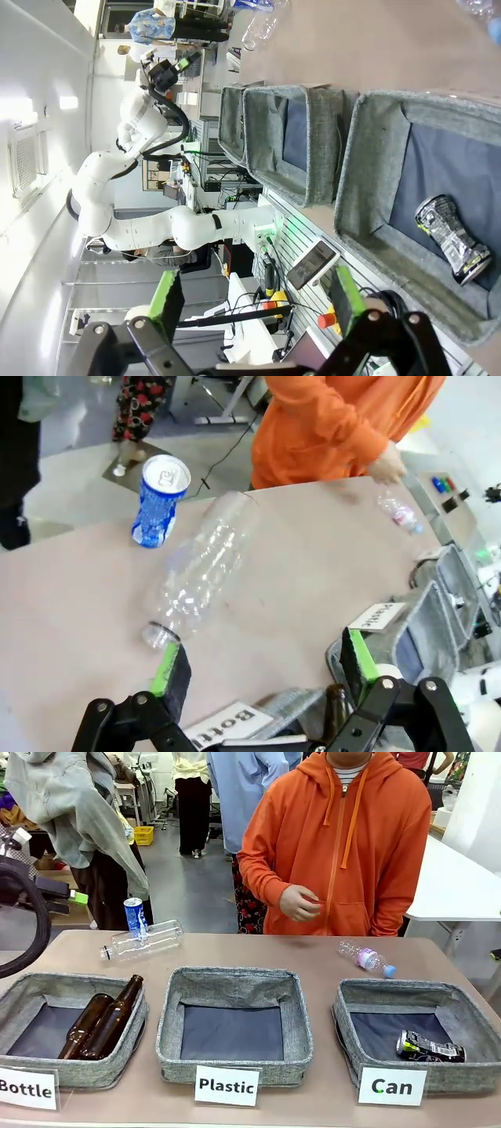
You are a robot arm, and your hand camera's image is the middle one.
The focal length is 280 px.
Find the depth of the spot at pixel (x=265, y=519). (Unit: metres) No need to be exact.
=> 0.50
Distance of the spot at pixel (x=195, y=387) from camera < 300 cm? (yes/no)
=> yes
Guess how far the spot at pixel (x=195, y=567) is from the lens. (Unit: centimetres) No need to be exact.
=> 31
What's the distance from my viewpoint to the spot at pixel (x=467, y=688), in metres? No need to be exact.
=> 0.68
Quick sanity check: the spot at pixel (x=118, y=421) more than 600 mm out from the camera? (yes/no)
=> yes
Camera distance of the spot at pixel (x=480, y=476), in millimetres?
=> 2268
